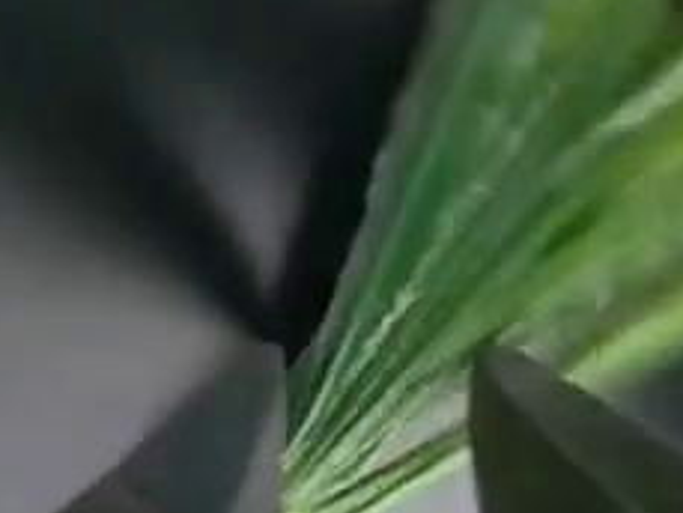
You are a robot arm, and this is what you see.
1. I'd like to know the distance between the loose flower spray near 639,150 and the point at 356,305. (Unit: cm) Just the number.
3.8
2. How far apart are the point at 496,249 and the point at 299,275 in real space, point to point, in cm? Just the number.
2.4
3. For this image, determine the depth of the loose flower spray near 639,150. (Unit: cm) Just the number.
11.3
4. is the point at 574,427 further away than 10 cm from cam
Reply YES or NO.
NO
5. What's the spatial distance between the point at 574,427 and the point at 469,180, in cm? Just the number.
3.7
